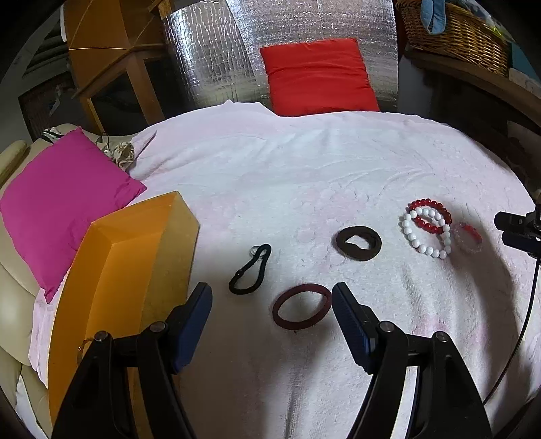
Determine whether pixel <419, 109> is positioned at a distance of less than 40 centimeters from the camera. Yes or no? No
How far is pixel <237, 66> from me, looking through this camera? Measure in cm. Maybe 69.4 centimeters.
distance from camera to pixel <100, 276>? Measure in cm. 25.6 centimeters, roughly.
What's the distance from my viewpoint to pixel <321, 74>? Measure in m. 0.583 meters or so.
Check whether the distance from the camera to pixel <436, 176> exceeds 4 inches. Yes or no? Yes
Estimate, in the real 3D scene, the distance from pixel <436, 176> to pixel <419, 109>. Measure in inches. Approximately 34.0 inches.
